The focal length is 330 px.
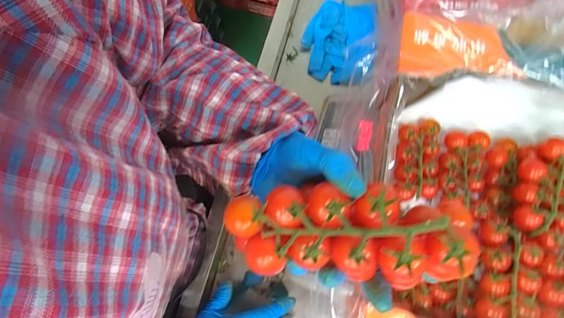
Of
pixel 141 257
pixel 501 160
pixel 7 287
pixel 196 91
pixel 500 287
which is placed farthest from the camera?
pixel 501 160

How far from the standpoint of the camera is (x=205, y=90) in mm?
275

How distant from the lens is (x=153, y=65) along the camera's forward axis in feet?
0.850

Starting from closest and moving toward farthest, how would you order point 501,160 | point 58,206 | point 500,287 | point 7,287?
point 7,287, point 58,206, point 500,287, point 501,160

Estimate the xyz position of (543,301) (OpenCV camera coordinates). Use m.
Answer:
(0.250, 0.136, 0.315)

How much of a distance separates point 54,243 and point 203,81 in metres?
0.170

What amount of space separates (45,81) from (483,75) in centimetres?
38.0

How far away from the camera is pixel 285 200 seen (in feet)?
0.671

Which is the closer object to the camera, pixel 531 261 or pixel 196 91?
pixel 196 91

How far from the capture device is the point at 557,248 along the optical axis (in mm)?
324

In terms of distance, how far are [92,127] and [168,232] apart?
0.284 ft

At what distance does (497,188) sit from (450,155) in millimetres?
62

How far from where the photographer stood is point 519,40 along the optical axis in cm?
34.3

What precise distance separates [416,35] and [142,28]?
28.0cm

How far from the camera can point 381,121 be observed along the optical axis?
0.363 metres

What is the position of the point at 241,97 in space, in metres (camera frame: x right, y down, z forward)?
(-0.034, -0.052, 0.280)

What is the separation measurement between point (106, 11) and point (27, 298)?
16.1 centimetres

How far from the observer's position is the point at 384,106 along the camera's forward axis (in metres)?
0.365

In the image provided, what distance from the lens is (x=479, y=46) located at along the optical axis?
342mm

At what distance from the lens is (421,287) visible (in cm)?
33.1

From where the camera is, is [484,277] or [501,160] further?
[501,160]

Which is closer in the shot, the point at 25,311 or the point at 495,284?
the point at 25,311

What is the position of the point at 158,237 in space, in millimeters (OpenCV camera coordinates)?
(-79, 50, 210)
